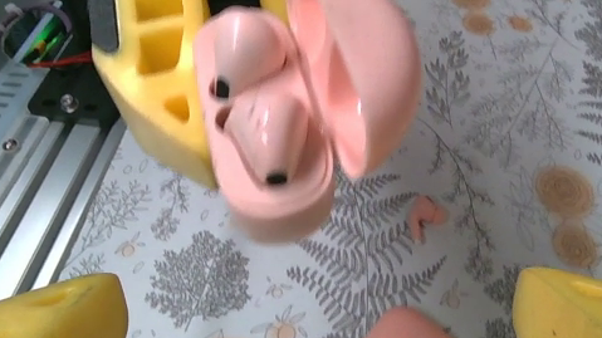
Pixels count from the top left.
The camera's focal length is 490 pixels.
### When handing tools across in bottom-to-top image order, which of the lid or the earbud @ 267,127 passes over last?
the lid

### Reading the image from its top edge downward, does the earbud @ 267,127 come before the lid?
no

